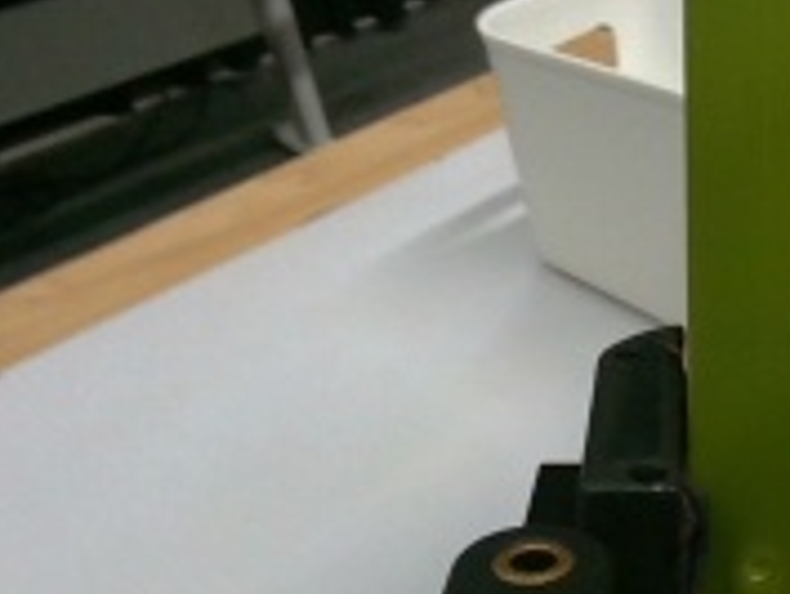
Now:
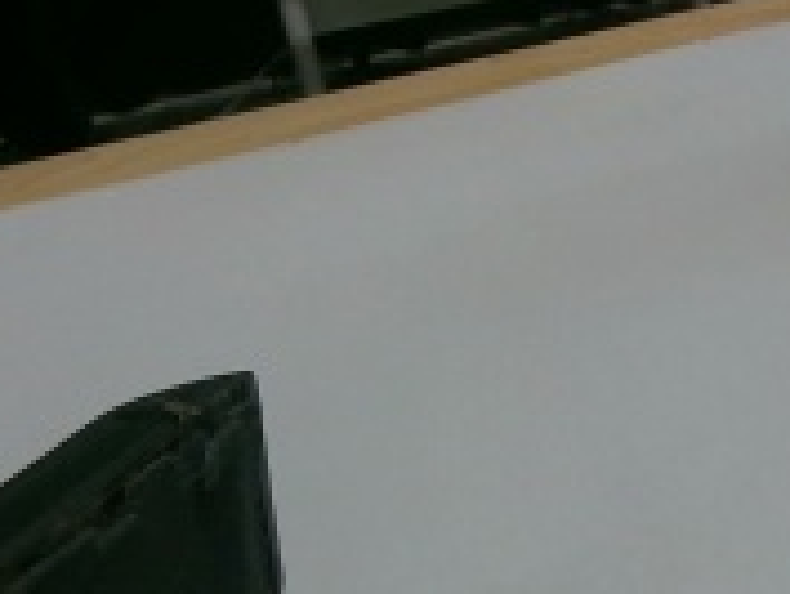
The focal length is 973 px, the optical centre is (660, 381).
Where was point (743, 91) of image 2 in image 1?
[10, 481]
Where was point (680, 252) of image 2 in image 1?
out of view
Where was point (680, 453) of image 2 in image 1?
out of view
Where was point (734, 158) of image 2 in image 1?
out of view
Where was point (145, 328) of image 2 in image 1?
out of view
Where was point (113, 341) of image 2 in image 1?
out of view
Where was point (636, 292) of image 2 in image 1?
out of view
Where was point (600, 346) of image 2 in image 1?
out of view
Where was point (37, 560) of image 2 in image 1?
on the gripper
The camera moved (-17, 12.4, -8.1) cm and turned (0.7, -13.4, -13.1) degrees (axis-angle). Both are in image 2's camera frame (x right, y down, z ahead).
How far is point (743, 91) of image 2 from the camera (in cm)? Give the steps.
Match in image 1: (10, 481)
Lens distortion: too large to triangulate
Depth ~ 42.6 cm
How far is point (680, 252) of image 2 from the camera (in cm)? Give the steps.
Match in image 1: out of view, so can't triangulate
Depth ~ 32.2 cm
